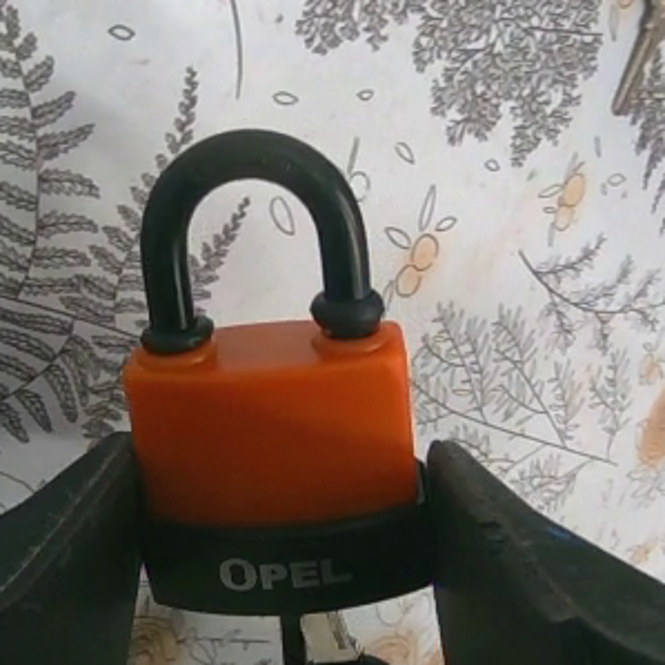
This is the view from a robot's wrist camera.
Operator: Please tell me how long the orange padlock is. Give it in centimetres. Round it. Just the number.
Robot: 7
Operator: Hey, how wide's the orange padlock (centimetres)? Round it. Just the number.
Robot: 4
